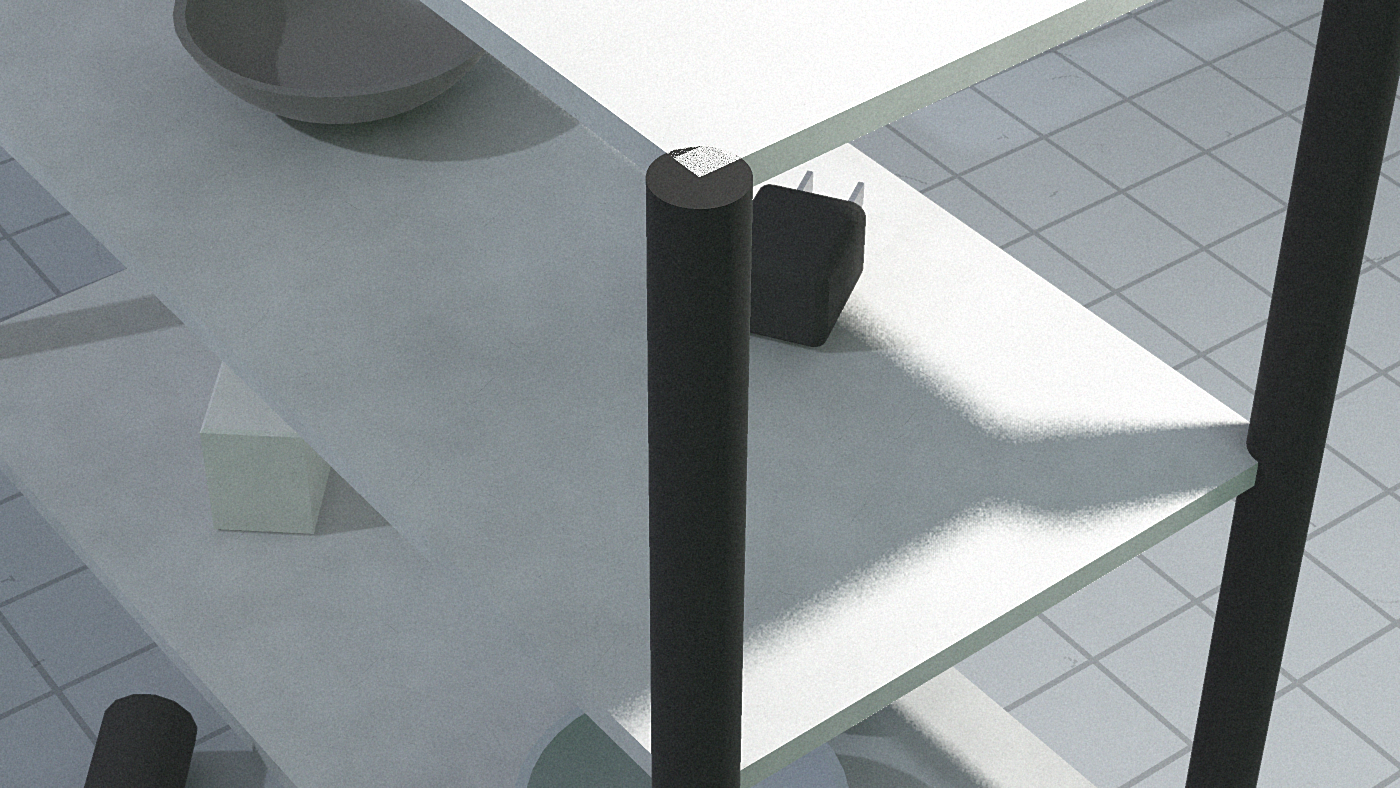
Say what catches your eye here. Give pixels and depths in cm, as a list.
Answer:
- plug (804,260): 61.2 cm

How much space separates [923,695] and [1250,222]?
0.26 meters

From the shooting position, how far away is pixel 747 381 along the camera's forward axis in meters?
0.45

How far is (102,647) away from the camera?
76.1 cm

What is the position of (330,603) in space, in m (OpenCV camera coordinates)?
(-0.103, 0.058, 0.765)

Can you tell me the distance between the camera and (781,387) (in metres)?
0.61

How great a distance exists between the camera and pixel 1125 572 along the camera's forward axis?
30.94 inches

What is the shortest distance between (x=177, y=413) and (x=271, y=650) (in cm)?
10.7

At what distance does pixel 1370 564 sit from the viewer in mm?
789

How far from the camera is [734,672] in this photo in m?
0.49

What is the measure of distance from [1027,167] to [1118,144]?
3.5cm

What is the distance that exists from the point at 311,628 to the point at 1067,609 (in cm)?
21.1

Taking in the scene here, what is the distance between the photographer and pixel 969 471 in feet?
1.94

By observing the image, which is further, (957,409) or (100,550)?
(100,550)

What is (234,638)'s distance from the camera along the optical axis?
75.5 cm

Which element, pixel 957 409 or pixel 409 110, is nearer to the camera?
pixel 957 409

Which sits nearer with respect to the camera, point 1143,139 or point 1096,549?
point 1096,549

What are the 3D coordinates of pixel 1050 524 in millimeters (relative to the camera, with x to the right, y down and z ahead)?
(74, 28, 580)
